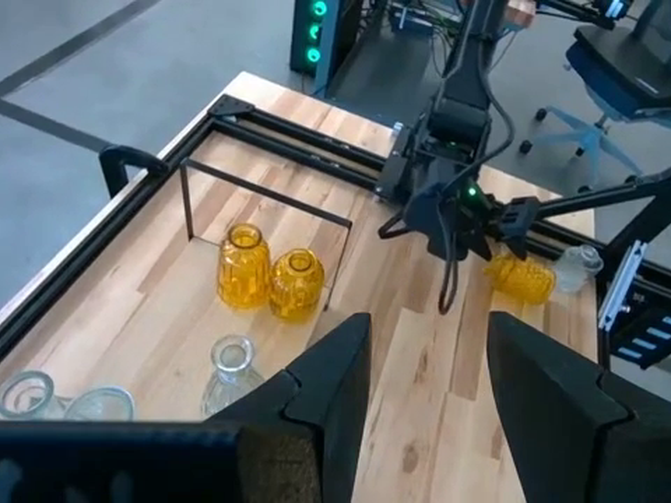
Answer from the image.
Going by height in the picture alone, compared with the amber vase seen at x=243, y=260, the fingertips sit lower.
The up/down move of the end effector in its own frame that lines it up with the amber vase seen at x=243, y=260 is 11.9 centimeters down.
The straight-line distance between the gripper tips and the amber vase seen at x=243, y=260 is 42.2 centimeters.
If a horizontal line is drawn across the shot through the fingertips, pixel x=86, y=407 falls below it.
